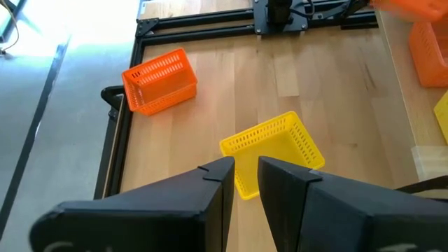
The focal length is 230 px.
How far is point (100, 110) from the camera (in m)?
1.55
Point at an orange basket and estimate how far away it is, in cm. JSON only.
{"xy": [159, 81], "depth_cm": 56.7}
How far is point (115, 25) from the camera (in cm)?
189.7
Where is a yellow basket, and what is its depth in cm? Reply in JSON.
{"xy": [277, 139], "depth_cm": 46.2}
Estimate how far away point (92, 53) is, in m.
1.79
